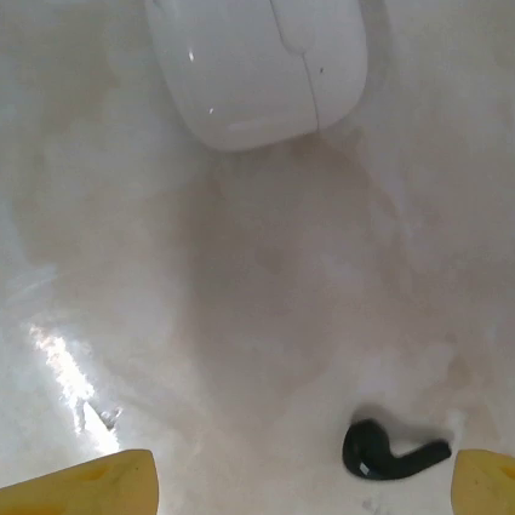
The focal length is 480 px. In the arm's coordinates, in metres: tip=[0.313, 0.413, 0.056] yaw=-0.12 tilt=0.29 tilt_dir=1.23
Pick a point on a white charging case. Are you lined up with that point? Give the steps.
White charging case: pixel (261, 70)
Spot straight below the gripper: (294, 391)
Offset right in the picture ≈ -0.008 m
Offset up in the picture ≈ 0.081 m
Picture right, in the arm's axes = (cos(yaw), sin(yaw)) = (cos(-0.12), sin(-0.12)) = (0.993, -0.120)
Picture up, in the arm's axes = (-sin(yaw), cos(yaw)) = (0.120, 0.993)
Move = offset right * picture right + offset up * picture up = -0.008 * (0.993, -0.120) + 0.081 * (0.120, 0.993) = (0.002, 0.081) m
New position = tip + move = (0.313, 0.413) + (0.002, 0.081) = (0.315, 0.494) m
Length of the move = sqrt(0.002^2 + 0.081^2) = 0.081 m
Lined up (within 0.02 m)? 0.081 >= 0.02, so no
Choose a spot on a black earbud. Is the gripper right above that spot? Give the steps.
Black earbud: pixel (368, 458)
Spot straight below the gripper: (294, 391)
Offset right in the picture ≈ 0.020 m
Offset up in the picture ≈ -0.017 m
Picture right, in the arm's axes = (cos(yaw), sin(yaw)) = (cos(-0.12), sin(-0.12)) = (0.993, -0.120)
Picture up, in the arm's axes = (-sin(yaw), cos(yaw)) = (0.120, 0.993)
Move = offset right * picture right + offset up * picture up = 0.020 * (0.993, -0.120) + (-0.017) * (0.120, 0.993) = (0.018, -0.019) m
New position = tip + move = (0.313, 0.413) + (0.018, -0.019) = (0.331, 0.394) m
Length of the move = sqrt(0.018^2 + (-0.019)^2) = 0.026 m
Lined up (within 0.02 m)? 0.026 >= 0.02, so no
